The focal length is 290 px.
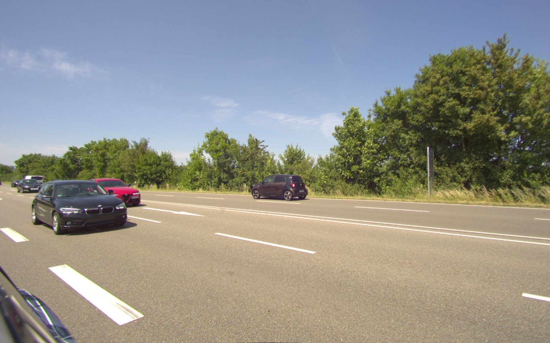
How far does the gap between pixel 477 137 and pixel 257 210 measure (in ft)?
45.0

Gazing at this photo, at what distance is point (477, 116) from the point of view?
14.8 metres

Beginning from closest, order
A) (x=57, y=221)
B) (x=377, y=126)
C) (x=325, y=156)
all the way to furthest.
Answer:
(x=57, y=221), (x=377, y=126), (x=325, y=156)

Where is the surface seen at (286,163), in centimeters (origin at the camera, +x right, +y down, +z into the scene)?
(161, -72, 2887)

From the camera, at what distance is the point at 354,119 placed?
2271 cm

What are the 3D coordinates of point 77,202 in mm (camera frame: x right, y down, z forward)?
(-5677, 920, 8385)

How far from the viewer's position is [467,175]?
56.1 ft

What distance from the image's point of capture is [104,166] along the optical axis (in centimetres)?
5177

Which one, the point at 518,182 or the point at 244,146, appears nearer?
the point at 518,182

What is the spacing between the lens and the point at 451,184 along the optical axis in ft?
56.1

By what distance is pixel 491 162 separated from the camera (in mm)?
16195

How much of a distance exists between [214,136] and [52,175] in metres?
71.3

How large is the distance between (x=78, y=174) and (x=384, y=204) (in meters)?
78.7

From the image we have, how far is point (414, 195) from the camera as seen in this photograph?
18.8 m

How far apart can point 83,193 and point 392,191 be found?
18437 millimetres

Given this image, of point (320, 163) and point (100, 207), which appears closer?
point (100, 207)

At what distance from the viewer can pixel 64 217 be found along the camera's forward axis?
26.7ft

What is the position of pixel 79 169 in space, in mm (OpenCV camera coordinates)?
(-46499, -237, 69591)

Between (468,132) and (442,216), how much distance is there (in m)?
9.31

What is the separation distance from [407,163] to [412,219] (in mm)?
11964

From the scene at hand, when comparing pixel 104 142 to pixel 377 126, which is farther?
pixel 104 142

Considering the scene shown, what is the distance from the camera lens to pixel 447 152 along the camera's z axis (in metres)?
17.9

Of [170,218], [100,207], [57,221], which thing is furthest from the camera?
[170,218]
